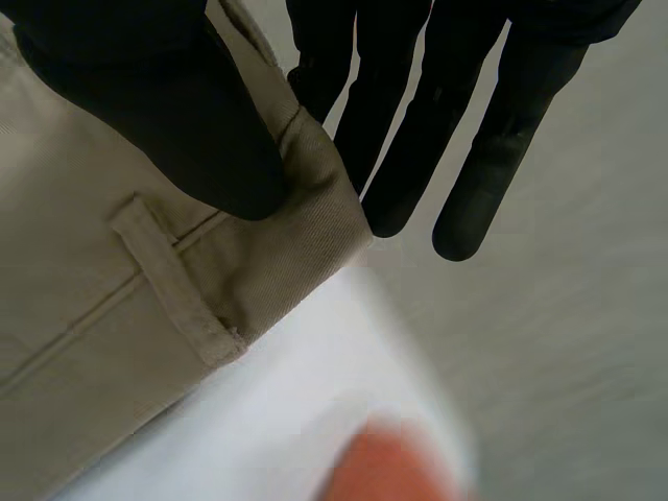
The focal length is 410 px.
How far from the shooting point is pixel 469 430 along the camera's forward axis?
0.63 m

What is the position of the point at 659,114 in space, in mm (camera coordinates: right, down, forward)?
(395, -160, 489)

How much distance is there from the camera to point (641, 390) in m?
0.54

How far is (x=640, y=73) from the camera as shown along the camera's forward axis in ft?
1.60

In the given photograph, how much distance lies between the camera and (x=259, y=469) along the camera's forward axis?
0.32 meters

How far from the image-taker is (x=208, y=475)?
0.925 ft

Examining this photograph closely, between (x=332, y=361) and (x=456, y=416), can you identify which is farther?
(x=456, y=416)

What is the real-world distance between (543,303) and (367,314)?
25.5 cm

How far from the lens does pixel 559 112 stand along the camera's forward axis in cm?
52.3

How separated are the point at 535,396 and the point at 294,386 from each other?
385mm

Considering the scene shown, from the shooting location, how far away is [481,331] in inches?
23.72

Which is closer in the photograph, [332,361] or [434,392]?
[332,361]

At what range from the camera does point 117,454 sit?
24.3 centimetres

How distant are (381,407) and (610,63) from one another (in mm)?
515

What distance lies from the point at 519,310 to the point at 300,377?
338mm

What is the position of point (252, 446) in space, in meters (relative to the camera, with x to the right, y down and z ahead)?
(-0.063, 0.159, 0.327)

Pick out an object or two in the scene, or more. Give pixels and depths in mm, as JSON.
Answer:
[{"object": "orange cloth", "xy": [391, 463], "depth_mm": 387}]

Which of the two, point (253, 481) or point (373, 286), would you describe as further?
point (373, 286)
